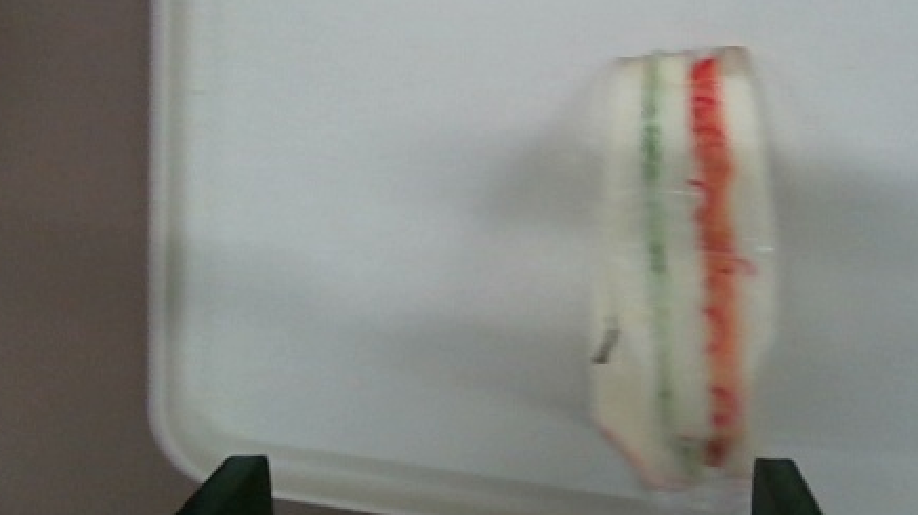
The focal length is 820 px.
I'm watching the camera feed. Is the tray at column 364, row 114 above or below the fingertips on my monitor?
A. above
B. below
A
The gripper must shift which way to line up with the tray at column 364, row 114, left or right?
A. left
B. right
A
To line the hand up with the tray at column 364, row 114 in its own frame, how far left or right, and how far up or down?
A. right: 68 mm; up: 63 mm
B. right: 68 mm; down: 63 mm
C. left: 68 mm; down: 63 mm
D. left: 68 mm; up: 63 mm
D
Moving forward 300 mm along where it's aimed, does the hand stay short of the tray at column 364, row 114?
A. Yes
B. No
B
